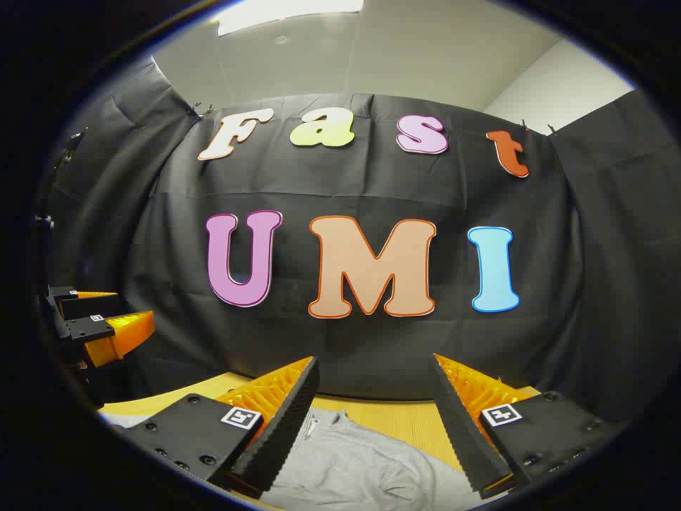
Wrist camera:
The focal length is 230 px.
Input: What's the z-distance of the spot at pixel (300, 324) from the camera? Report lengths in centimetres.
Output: 62.5
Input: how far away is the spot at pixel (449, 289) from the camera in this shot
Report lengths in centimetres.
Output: 58.9
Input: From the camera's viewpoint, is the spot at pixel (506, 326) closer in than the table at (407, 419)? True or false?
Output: false
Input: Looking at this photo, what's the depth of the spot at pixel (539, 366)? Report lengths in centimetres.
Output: 45.5
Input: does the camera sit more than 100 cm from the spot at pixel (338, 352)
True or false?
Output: false
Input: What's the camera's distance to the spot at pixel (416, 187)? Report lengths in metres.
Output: 0.655
